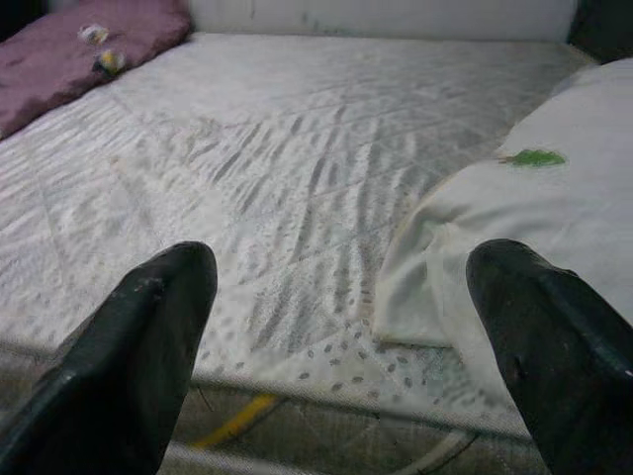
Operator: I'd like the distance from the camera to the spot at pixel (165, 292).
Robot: The depth is 0.072 metres.
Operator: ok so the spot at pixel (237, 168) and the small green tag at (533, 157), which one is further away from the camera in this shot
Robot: The spot at pixel (237, 168) lies farther out.
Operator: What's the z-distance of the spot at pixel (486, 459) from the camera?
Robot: Maybe 0.287 metres.
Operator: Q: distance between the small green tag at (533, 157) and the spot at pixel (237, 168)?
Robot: Just about 0.405 metres.
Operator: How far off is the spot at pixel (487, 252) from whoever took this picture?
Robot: Somewhere near 0.098 metres.
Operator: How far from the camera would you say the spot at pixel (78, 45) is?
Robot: Roughly 1.163 metres from the viewpoint.
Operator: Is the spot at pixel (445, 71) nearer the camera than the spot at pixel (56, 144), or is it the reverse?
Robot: The spot at pixel (56, 144), I think.
